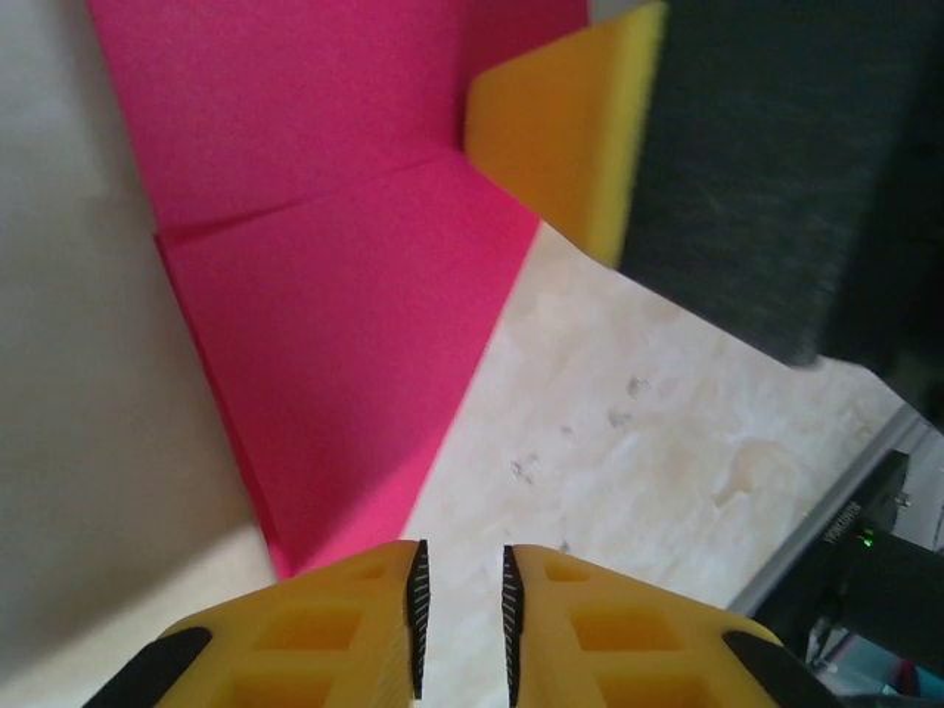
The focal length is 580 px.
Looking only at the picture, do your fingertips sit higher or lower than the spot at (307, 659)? Higher
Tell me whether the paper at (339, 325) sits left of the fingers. Yes
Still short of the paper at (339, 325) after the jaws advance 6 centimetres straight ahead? No
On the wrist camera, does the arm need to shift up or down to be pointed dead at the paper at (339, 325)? Up
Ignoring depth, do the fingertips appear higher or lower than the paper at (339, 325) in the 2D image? Lower
